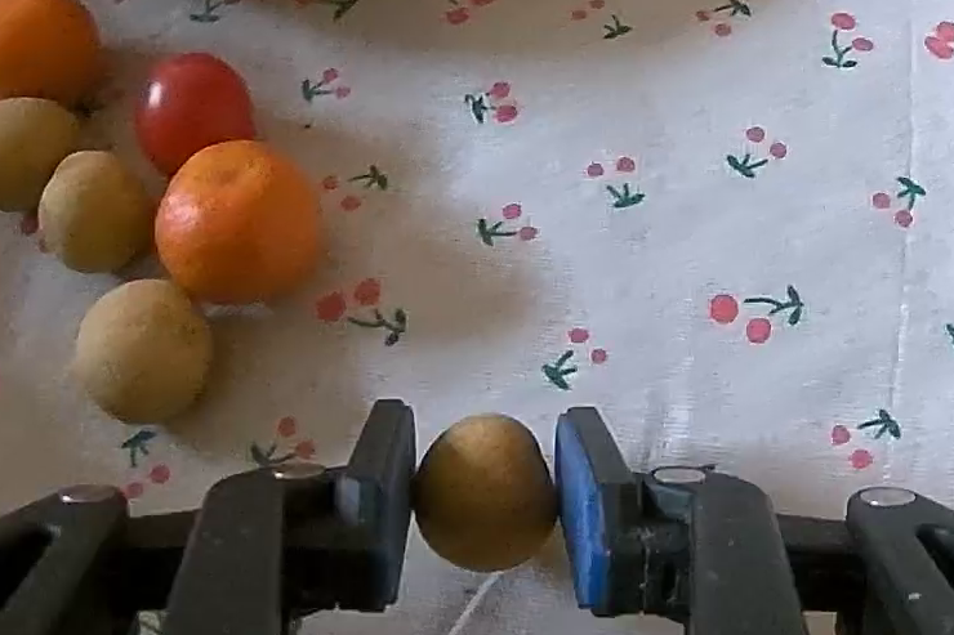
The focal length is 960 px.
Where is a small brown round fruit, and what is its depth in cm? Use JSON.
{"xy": [484, 493], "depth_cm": 12.9}
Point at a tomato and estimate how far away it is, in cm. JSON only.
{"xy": [195, 110], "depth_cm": 20.4}
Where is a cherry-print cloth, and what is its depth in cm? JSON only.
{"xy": [857, 81], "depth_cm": 21.7}
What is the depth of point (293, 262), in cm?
19.0
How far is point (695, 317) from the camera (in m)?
0.193
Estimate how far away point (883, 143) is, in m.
0.208
